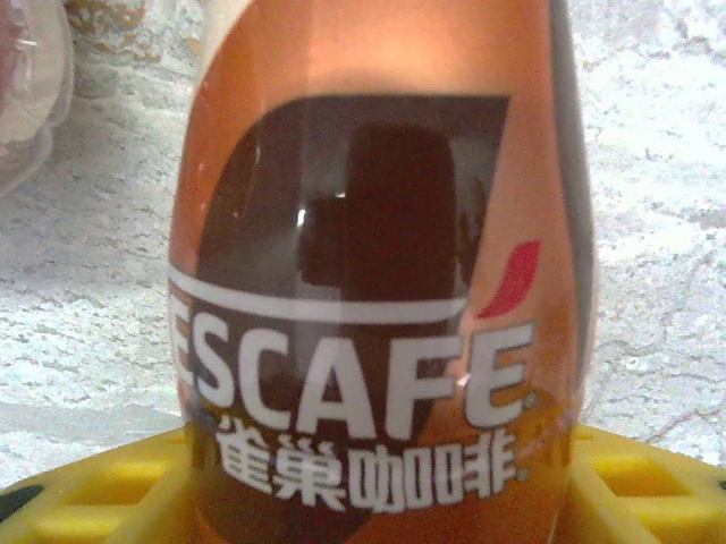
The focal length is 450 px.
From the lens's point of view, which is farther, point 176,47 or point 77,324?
point 77,324

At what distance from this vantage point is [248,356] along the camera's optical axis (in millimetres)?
51

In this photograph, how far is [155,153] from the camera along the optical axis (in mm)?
89

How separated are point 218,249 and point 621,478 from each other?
7.0 centimetres

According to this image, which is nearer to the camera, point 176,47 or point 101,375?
point 176,47

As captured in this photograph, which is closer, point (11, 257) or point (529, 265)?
point (529, 265)

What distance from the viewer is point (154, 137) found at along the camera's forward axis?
87 millimetres

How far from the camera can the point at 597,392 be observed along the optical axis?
108 millimetres

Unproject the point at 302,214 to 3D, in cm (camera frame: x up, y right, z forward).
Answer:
(0.6, -0.7, 4.8)

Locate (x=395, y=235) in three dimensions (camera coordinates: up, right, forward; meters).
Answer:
(0.004, 0.003, 0.047)

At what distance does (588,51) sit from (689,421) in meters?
0.093

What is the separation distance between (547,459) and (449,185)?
3.8cm

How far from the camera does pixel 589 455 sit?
0.070m

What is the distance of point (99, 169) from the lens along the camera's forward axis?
0.090 m

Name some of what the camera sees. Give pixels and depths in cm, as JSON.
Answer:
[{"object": "copper-brown Nescafe bottle", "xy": [380, 295], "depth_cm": 4.7}]

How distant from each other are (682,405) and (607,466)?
0.057 m

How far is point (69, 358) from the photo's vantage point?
0.361ft

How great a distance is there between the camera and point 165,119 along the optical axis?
3.38 inches
